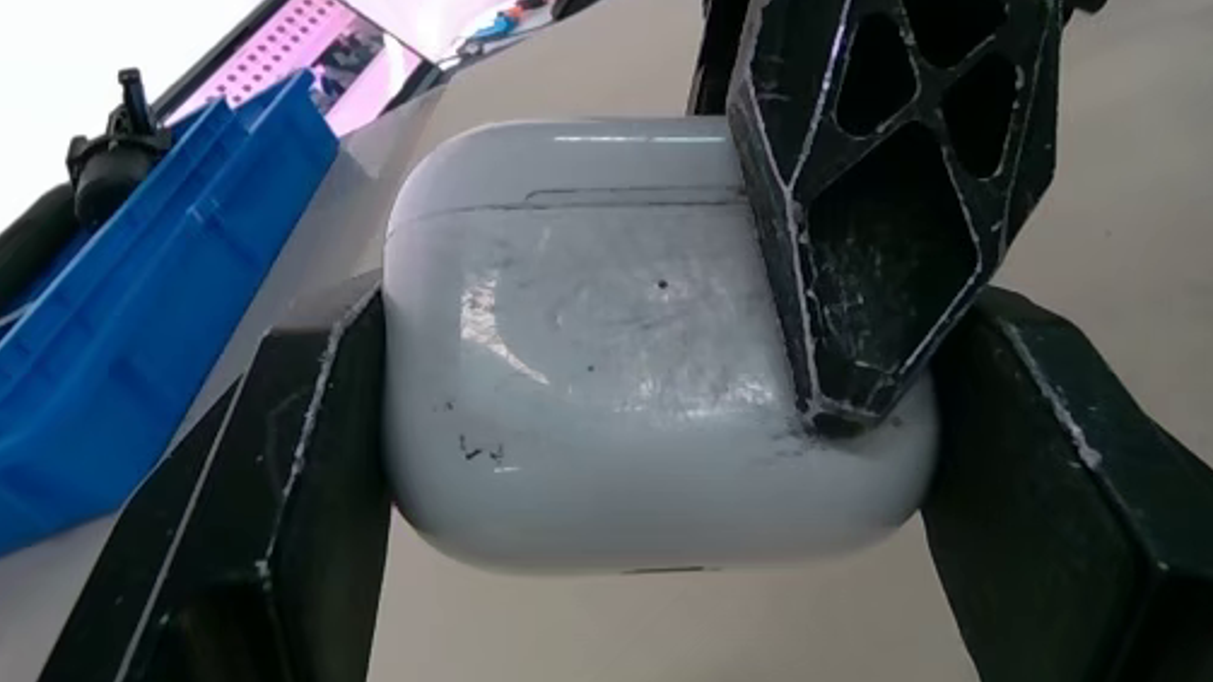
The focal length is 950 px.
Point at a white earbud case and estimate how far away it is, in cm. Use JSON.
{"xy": [596, 374], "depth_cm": 7.9}
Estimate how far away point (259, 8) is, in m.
1.17
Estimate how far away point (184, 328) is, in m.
0.46
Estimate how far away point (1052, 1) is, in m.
0.08
